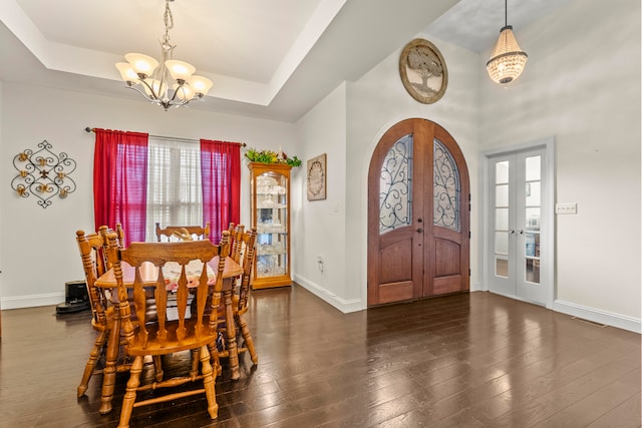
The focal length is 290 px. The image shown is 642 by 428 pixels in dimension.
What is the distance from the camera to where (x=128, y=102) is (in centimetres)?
393

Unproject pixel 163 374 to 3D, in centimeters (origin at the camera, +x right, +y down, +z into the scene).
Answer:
(-107, 109, 195)

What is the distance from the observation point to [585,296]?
313 cm

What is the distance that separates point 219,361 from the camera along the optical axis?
2.15 m

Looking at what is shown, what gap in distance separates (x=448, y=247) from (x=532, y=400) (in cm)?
247

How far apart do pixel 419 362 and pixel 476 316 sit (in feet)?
4.58

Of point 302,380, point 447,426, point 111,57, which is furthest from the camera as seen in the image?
point 111,57

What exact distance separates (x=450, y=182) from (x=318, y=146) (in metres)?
1.98

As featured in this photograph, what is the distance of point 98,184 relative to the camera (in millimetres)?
3701

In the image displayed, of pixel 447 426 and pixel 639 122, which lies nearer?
pixel 447 426

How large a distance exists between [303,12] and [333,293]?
304cm

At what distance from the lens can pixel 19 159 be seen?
11.3 ft

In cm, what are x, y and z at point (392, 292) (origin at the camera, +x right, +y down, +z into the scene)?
(91, 99, 363)

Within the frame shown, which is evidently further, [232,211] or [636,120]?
[232,211]

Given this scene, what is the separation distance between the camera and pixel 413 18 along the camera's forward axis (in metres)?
2.35

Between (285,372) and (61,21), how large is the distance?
12.6 feet

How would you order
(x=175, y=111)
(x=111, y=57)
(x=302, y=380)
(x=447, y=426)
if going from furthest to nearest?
1. (x=175, y=111)
2. (x=111, y=57)
3. (x=302, y=380)
4. (x=447, y=426)

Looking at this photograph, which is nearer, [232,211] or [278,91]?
[278,91]

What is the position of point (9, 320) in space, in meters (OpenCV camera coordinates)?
(-3.30, 1.13, 3.04)

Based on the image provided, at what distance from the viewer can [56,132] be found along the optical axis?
3.61m

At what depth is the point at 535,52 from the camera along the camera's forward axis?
3.64 meters

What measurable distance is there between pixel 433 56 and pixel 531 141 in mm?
1715

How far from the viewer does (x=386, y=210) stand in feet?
12.0
